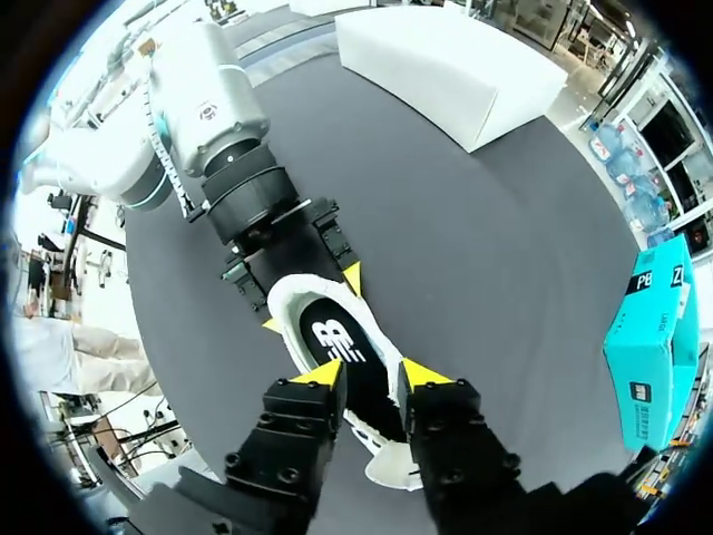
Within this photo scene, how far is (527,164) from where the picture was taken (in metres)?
0.306

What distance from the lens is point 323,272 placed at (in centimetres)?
28.2

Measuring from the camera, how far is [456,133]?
0.982 ft

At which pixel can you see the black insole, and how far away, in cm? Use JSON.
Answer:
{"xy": [335, 340], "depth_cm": 22.7}

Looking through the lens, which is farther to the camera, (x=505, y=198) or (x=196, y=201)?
(x=196, y=201)

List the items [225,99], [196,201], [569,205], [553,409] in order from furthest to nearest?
1. [196,201]
2. [569,205]
3. [553,409]
4. [225,99]

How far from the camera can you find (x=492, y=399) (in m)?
0.241

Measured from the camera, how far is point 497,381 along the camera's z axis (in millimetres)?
245

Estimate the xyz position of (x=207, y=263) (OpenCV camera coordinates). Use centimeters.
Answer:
(-25.3, -1.6, 29.3)

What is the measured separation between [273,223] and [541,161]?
44.3 centimetres

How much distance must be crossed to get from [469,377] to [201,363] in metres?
0.377

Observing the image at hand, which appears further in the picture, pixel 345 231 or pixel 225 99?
pixel 345 231

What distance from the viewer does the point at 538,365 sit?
0.804 feet

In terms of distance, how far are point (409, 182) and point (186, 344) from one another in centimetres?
41.9

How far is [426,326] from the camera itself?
264mm

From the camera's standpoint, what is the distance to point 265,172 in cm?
13.3

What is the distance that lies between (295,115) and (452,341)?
0.450 metres

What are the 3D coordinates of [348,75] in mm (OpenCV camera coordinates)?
(-54, -426, 365)
